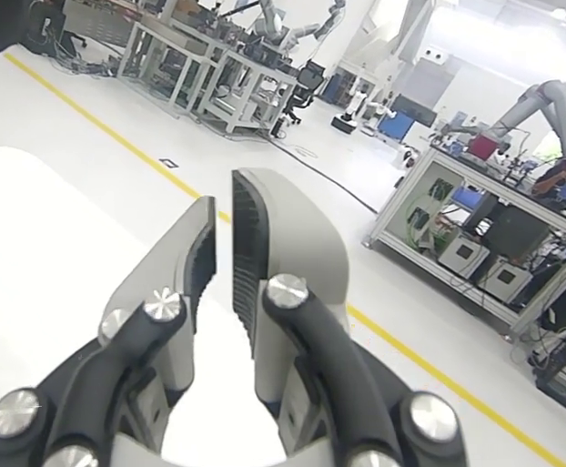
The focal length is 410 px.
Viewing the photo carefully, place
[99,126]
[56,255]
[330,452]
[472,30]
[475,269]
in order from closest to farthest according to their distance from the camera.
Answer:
[330,452], [56,255], [99,126], [475,269], [472,30]

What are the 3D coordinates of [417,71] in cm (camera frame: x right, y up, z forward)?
(195.1, 246.0, 617.5)

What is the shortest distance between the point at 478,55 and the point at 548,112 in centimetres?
337.2

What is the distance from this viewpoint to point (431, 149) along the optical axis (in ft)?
10.57

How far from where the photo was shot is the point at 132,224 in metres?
1.99

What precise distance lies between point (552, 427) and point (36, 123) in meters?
3.41

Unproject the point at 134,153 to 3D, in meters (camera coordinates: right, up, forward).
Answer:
(-1.050, 0.567, 2.672)

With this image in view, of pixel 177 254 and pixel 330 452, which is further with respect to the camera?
pixel 177 254

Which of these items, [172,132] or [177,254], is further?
[172,132]

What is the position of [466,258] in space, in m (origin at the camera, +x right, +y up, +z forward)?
(1.305, -0.158, 3.226)

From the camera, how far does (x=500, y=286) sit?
320.6 centimetres

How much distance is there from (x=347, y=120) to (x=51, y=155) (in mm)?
5172

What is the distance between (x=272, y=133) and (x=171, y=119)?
63.07 inches

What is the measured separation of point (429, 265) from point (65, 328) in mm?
3071

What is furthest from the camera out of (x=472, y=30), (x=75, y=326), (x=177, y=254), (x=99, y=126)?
(x=472, y=30)

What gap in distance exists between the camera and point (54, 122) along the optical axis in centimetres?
244.9

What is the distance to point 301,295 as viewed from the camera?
0.08m

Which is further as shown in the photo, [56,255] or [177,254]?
[56,255]

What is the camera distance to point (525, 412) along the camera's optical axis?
96.21 inches

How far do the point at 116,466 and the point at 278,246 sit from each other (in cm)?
5.3

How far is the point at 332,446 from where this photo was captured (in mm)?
68

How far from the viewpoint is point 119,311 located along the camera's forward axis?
0.09 meters

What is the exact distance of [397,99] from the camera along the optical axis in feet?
20.85
